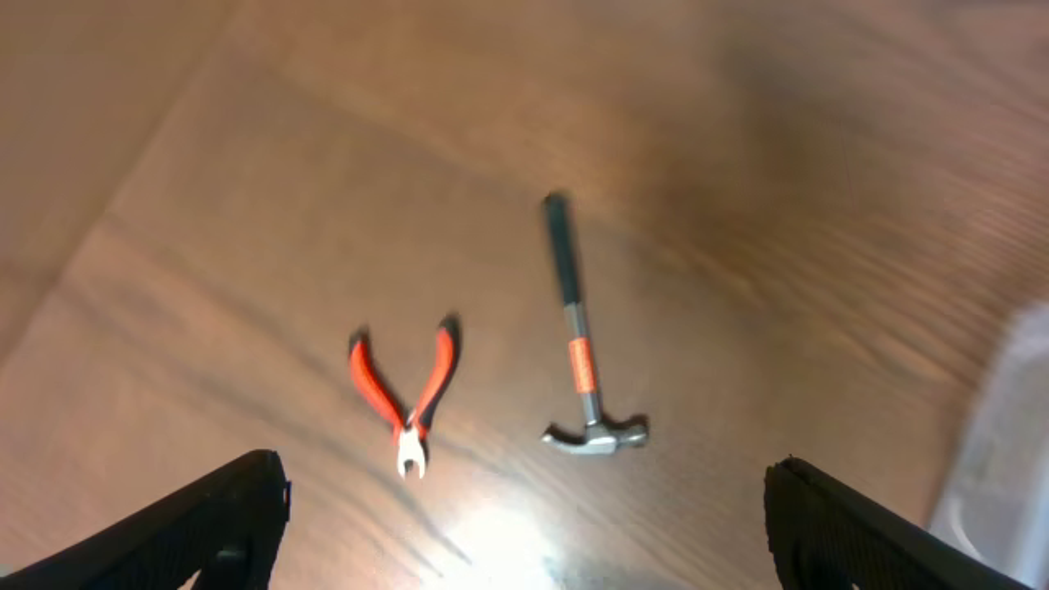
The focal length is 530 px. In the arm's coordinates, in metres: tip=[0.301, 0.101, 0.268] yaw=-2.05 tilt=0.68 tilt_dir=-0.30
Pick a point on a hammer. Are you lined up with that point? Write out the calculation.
Hammer: pixel (610, 435)
Spot straight below the gripper: (580, 429)
Error right in the image ≈ 0.020 m
Error up in the image ≈ -0.003 m
Image right, in the arm's axes = (cos(yaw), sin(yaw)) = (cos(-2.05), sin(-2.05)) = (-0.461, -0.887)
Image up, in the arm's axes = (-sin(yaw), cos(yaw)) = (0.887, -0.461)
Move = error right * image right + error up * image up = 0.020 * (-0.461, -0.887) + (-0.003) * (0.887, -0.461) = (-0.012, -0.016) m
Target = tip + move = (0.301, 0.101) + (-0.012, -0.016) = (0.289, 0.085) m
Length of the move = sqrt((-0.012)^2 + (-0.016)^2) = 0.02000 m
Lined up (within 0.02 m)? 0.02000 >= 0.02, so no
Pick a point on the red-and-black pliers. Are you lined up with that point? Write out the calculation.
Red-and-black pliers: pixel (410, 426)
Spot straight below the gripper: (580, 429)
Error right in the image ≈ -0.118 m
Error up in the image ≈ 0.000 m
Image right, in the arm's axes = (cos(yaw), sin(yaw)) = (cos(-2.05), sin(-2.05)) = (-0.461, -0.887)
Image up, in the arm's axes = (-sin(yaw), cos(yaw)) = (0.887, -0.461)
Move = error right * image right + error up * image up = -0.118 * (-0.461, -0.887) + 0.000 * (0.887, -0.461) = (0.054, 0.105) m
Target = tip + move = (0.301, 0.101) + (0.054, 0.105) = (0.355, 0.206) m
Length of the move = sqrt(0.054^2 + 0.105^2) = 0.118 m
Lined up (within 0.02 m)? 0.118 >= 0.02, so no
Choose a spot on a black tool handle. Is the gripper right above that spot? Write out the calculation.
Black tool handle: pixel (554, 204)
Spot straight below the gripper: (580, 429)
Error right in the image ≈ -0.017 m
Error up in the image ≈ 0.159 m
Image right, in the arm's axes = (cos(yaw), sin(yaw)) = (cos(-2.05), sin(-2.05)) = (-0.461, -0.887)
Image up, in the arm's axes = (-sin(yaw), cos(yaw)) = (0.887, -0.461)
Move = error right * image right + error up * image up = -0.017 * (-0.461, -0.887) + 0.159 * (0.887, -0.461) = (0.149, -0.058) m
Target = tip + move = (0.301, 0.101) + (0.149, -0.058) = (0.450, 0.043) m
Length of the move = sqrt(0.149^2 + (-0.058)^2) = 0.160 m
Lined up (within 0.02 m)? 0.160 >= 0.02, so no
